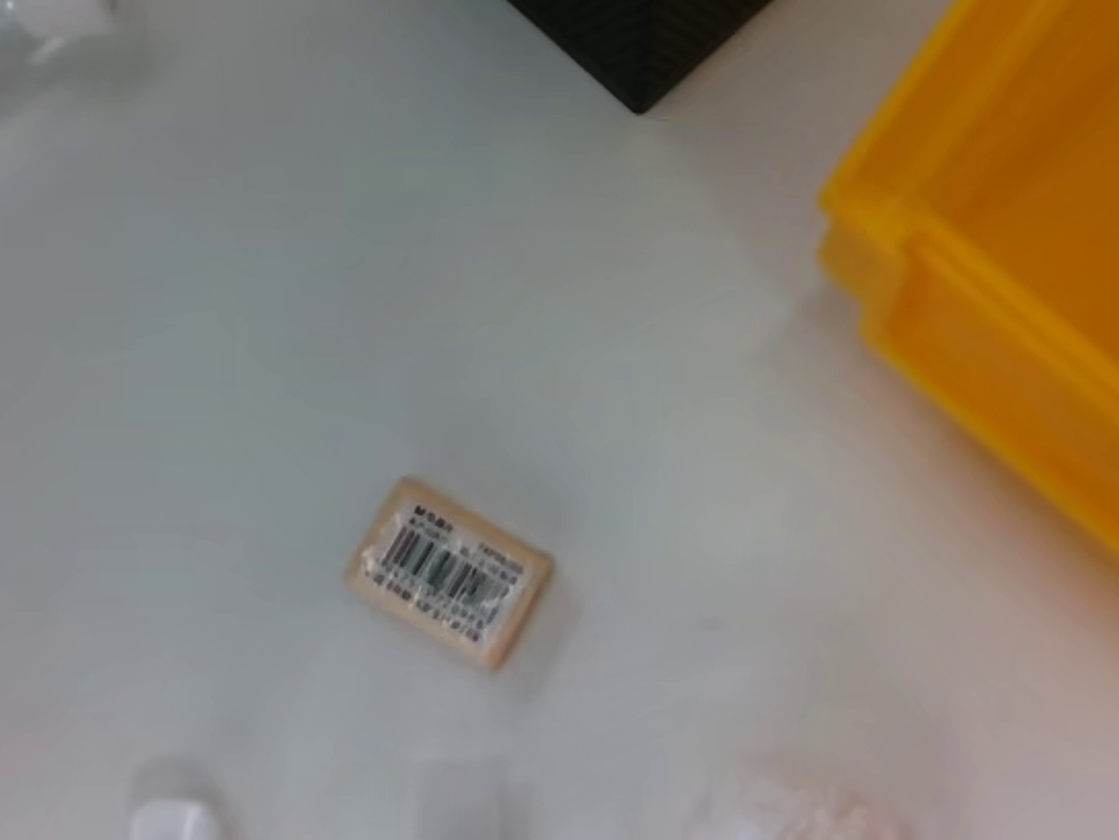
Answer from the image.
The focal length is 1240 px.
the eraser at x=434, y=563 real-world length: 3.2 centimeters
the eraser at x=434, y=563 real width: 2.2 centimeters
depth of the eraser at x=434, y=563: 21.9 centimeters
